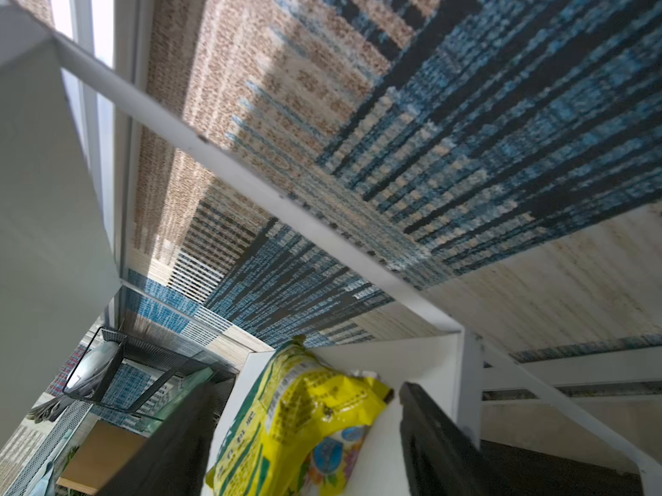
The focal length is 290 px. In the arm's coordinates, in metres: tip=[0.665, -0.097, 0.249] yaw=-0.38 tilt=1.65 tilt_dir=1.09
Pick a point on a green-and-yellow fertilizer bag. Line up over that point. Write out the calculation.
Green-and-yellow fertilizer bag: at (304, 403)
Spot straight below the gripper: (309, 402)
Error right in the picture: about -0.017 m
Error up in the picture: about 0.018 m
Picture right, in the arm's axes = (cos(yaw), sin(yaw)) = (cos(-0.38), sin(-0.38)) = (0.929, -0.371)
Picture up, in the arm's axes = (-sin(yaw), cos(yaw)) = (0.371, 0.929)
Move = error right * picture right + error up * picture up = -0.017 * (0.929, -0.371) + 0.018 * (0.371, 0.929) = (-0.009, 0.023) m
Goal = tip + move = (0.665, -0.097) + (-0.009, 0.023) = (0.656, -0.074) m
Distance to move = sqrt((-0.009)^2 + 0.023^2) = 0.025 m
Lined up already (within 0.02 m)? 0.025 >= 0.02, so no
